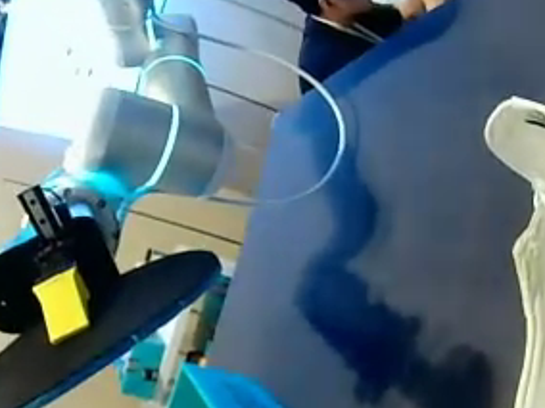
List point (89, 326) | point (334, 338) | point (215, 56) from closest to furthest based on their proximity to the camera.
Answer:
point (89, 326) < point (334, 338) < point (215, 56)

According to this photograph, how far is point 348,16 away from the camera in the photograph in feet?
3.574

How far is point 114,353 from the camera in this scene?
0.463 feet

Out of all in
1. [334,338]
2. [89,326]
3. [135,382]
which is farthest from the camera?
[135,382]

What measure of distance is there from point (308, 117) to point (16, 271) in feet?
2.480

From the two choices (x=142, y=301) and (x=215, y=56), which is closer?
(x=142, y=301)

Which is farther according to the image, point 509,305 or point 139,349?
point 139,349

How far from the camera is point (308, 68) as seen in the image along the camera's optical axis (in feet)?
4.097

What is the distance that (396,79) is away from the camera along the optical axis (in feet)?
1.998

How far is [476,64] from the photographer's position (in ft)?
1.448

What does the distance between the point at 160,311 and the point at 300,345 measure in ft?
1.608

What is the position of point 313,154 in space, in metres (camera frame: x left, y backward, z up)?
(-0.085, -0.820, 0.103)

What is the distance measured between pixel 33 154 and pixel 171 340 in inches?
49.87

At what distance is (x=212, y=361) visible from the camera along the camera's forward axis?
947 mm

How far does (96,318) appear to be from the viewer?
0.575 ft

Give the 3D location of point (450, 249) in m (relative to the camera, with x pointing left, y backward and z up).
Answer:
(-0.189, -0.402, -0.037)

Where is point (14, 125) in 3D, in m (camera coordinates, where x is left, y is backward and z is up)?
(1.182, -1.653, 0.453)

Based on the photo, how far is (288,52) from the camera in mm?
2294

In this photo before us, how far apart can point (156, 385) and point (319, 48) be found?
5.113 feet

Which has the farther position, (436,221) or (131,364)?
(131,364)

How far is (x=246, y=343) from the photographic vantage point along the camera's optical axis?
79.9cm

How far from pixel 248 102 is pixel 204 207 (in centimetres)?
66.0

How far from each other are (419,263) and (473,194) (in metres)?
0.101
